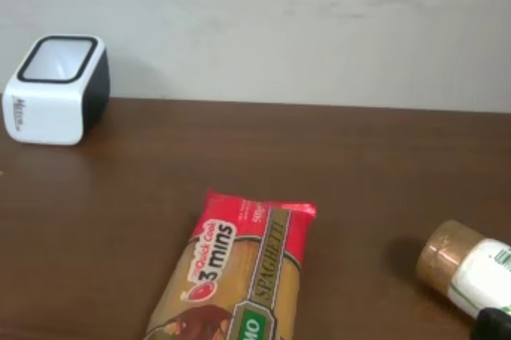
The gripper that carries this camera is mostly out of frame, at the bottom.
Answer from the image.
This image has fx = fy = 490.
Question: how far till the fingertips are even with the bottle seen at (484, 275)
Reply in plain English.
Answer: Counting only the direction the gripper points, the bottle seen at (484, 275) is ahead of the jaw tips by 16.8 cm.

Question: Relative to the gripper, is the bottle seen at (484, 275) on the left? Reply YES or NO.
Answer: NO.

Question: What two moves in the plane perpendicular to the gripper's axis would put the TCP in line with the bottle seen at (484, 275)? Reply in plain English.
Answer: To line the gripper up with the bottle seen at (484, 275) in its own frame, it should move 15.5 cm to the right and 11.9 cm down.

